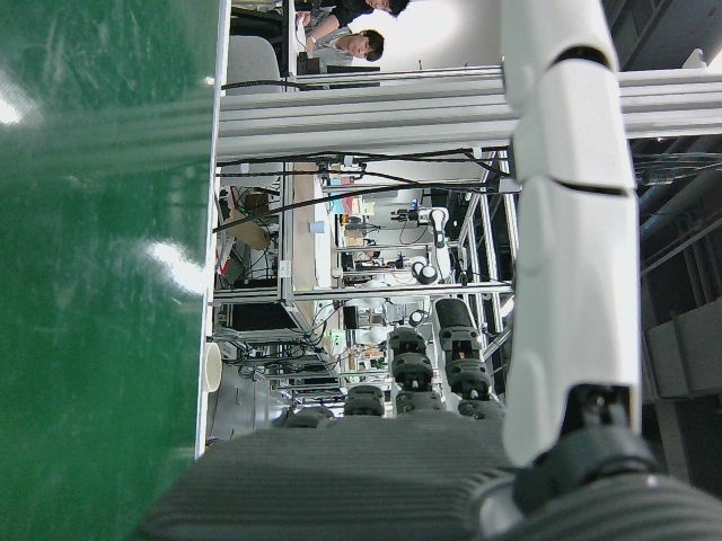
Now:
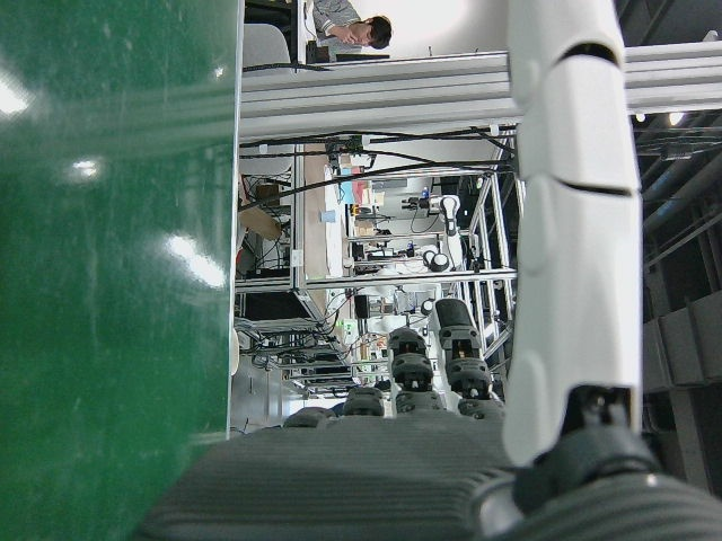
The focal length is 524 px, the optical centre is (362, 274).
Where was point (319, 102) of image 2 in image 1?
[304, 121]
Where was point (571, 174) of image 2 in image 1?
moved
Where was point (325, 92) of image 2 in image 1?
[310, 112]
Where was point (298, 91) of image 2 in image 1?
[282, 111]
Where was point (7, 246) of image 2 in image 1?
out of view
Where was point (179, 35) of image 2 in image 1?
[157, 61]
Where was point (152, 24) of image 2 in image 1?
[128, 52]
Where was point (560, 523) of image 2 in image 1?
on the gripper
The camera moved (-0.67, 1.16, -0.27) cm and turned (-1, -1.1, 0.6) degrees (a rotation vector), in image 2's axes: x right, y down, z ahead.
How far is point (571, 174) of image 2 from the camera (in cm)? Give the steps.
In image 1: it moved, so can't triangulate
Depth by eye ~ 10.4 cm
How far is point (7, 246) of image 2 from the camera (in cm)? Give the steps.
In image 1: out of view, so can't triangulate
Depth by eye ~ 14.1 cm
